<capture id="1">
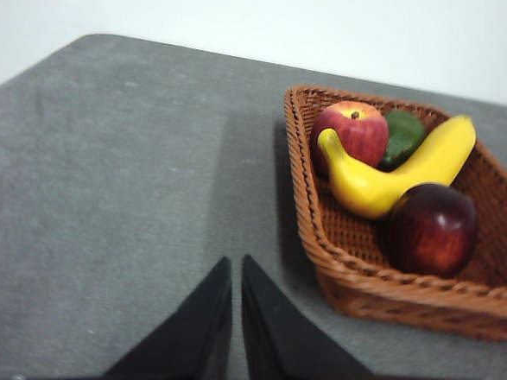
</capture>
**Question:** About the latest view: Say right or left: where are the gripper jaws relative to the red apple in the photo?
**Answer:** left

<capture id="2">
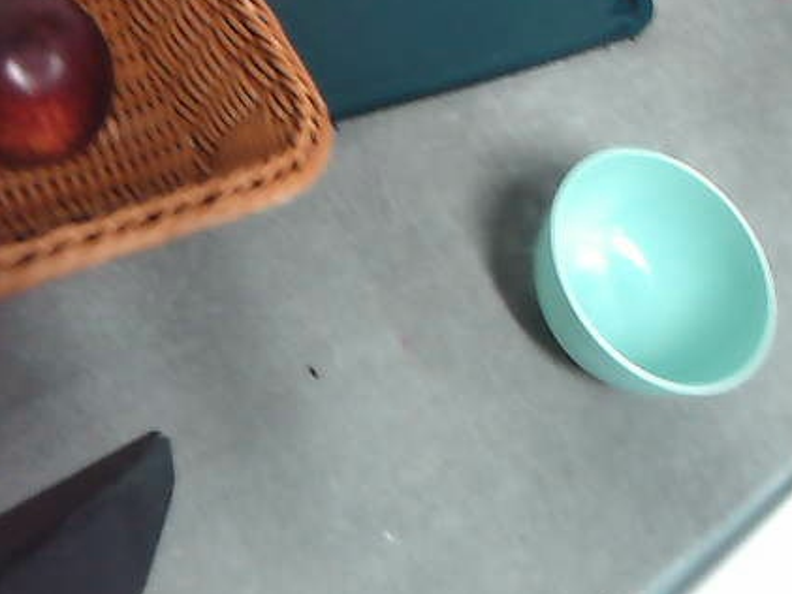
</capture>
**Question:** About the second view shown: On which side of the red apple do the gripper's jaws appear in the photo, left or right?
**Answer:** right

